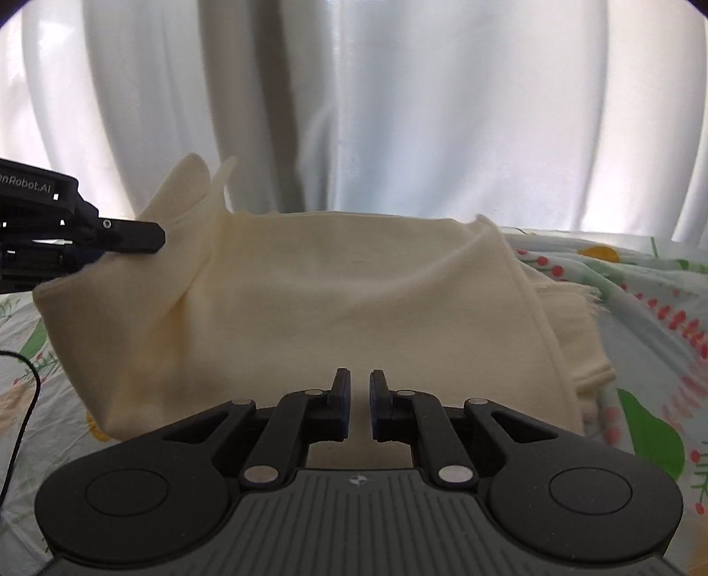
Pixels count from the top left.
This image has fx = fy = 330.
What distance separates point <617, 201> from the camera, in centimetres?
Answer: around 32.9 centimetres
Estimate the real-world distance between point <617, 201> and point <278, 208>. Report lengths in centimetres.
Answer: around 46.7 centimetres
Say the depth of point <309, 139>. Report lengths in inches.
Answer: around 14.2 inches
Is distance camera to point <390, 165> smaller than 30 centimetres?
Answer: no
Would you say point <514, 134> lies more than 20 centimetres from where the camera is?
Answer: yes
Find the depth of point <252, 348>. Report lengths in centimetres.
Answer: around 18.5 centimetres
